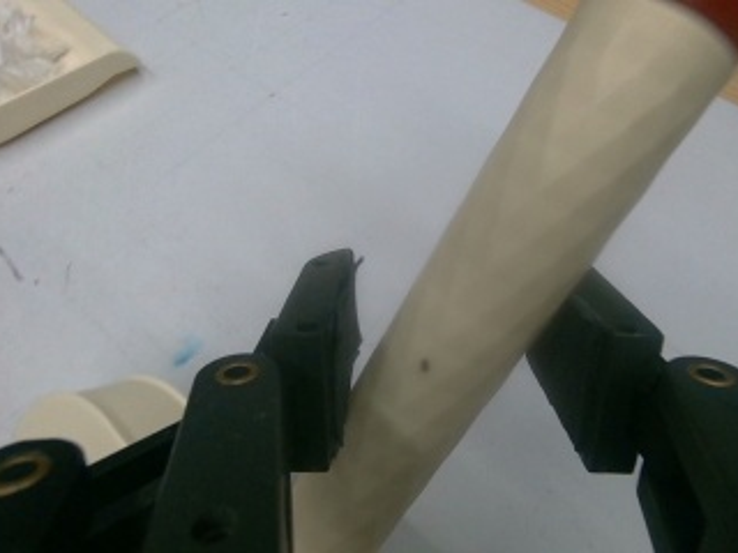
Q1. Between the spot at (679, 206) and the spot at (443, 314), which is nearer the lens?
1) the spot at (443, 314)
2) the spot at (679, 206)
A1. 1

Q2. Find which of the spot at (8, 208) and the spot at (628, 531) lies farther from the camera.
1) the spot at (8, 208)
2) the spot at (628, 531)
A2. 1

Q3. I'm trying to tell which is farther from the camera, the spot at (637, 374) or the spot at (720, 233).
1) the spot at (637, 374)
2) the spot at (720, 233)
A3. 2

Q4. How much distance separates the camera from the spot at (667, 395)?
1) 4.4 cm
2) 9.9 cm
3) 6.6 cm
A4. 3

Q5. If you measured straight from the spot at (443, 314) to the spot at (628, 531) with a ruler, what would you get?
1) 13.0 cm
2) 6.5 cm
A5. 1

